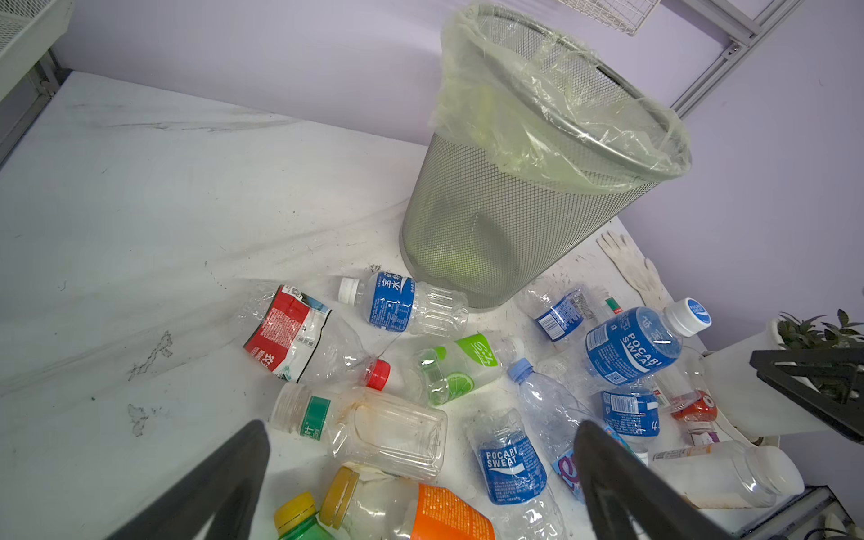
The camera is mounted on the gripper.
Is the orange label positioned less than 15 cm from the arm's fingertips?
no

